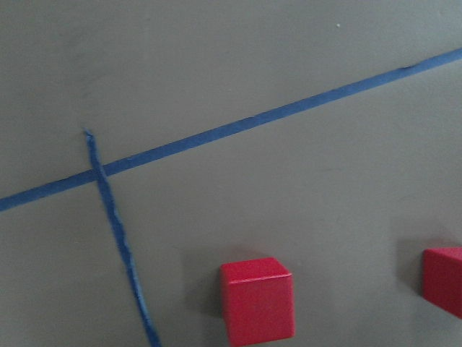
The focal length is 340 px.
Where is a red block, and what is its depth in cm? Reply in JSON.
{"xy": [442, 262], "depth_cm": 30.5}
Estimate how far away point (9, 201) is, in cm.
27.1
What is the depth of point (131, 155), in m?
0.286
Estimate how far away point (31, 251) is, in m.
0.274
